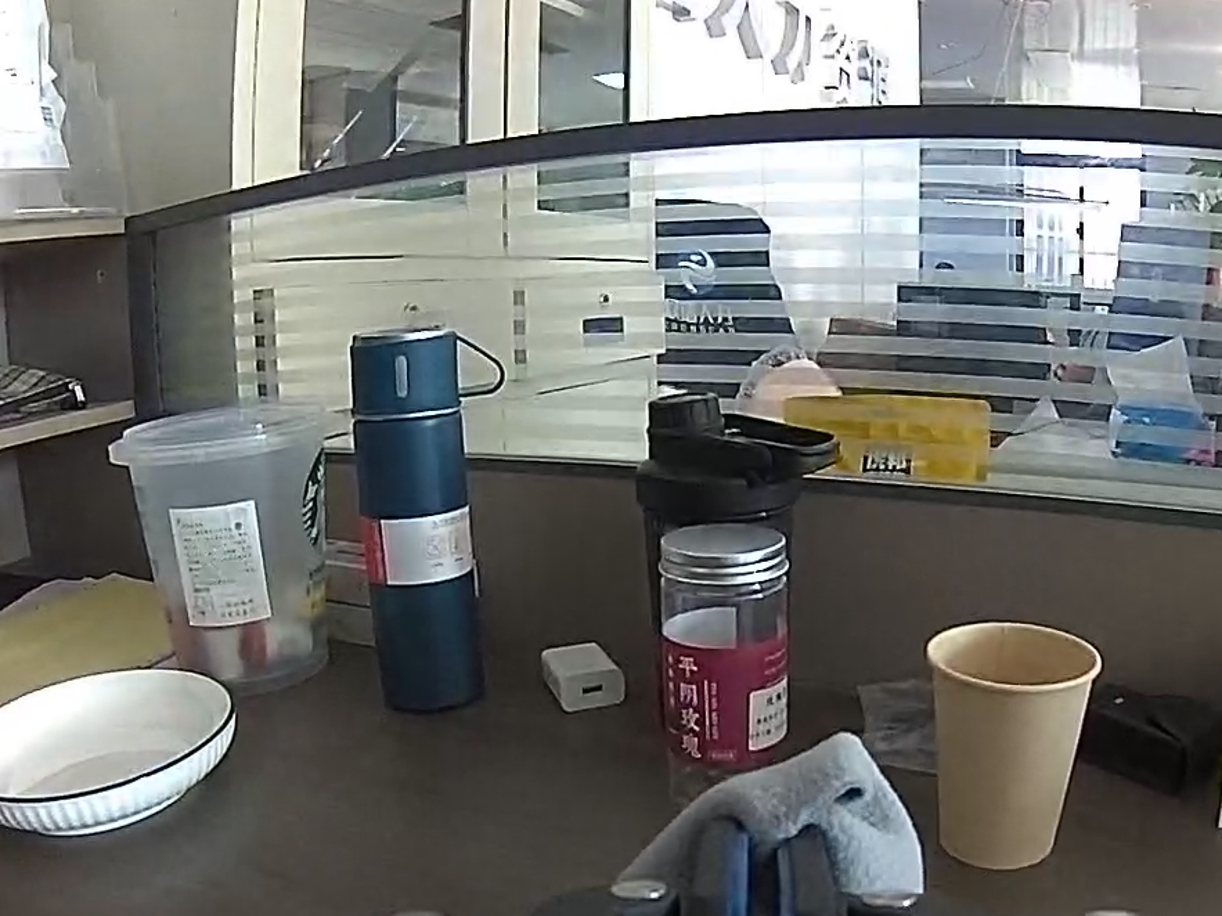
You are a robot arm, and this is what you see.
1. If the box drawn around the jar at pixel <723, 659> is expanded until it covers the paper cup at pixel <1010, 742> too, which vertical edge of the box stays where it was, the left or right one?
left
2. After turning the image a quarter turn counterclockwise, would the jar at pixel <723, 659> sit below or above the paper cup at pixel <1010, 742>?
below
